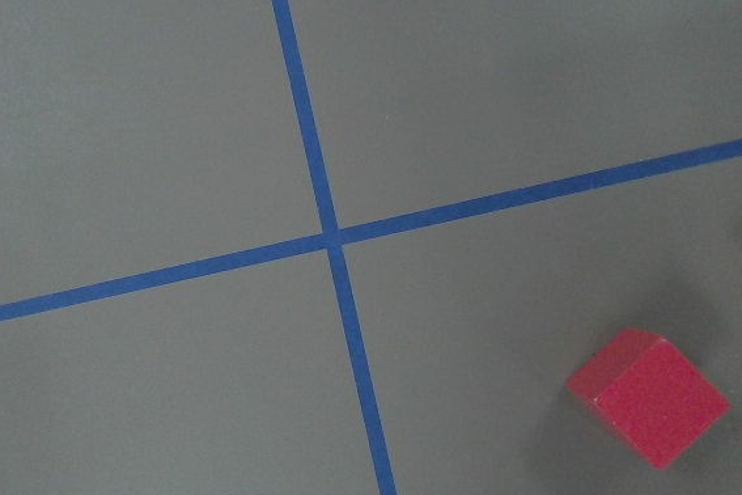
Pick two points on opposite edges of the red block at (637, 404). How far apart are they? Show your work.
Physical size ≈ 5.2 cm
Opposite edges: (612, 430), (684, 358)
Apparent size = √((684 − 612)² + (430 − 358)²) = 102 px
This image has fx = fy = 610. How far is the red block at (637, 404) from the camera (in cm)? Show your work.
Distance from the camera = focal length × physical size / apparent size = 610 × 5.2 / 102 = 31.1 cm
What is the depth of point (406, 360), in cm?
36.9
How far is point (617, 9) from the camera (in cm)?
36.4
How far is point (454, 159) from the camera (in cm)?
36.9
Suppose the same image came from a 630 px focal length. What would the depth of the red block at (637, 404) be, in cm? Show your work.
Distance from the camera = focal length × physical size / apparent size = 630 × 5.2 / 102 = 32.1 cm
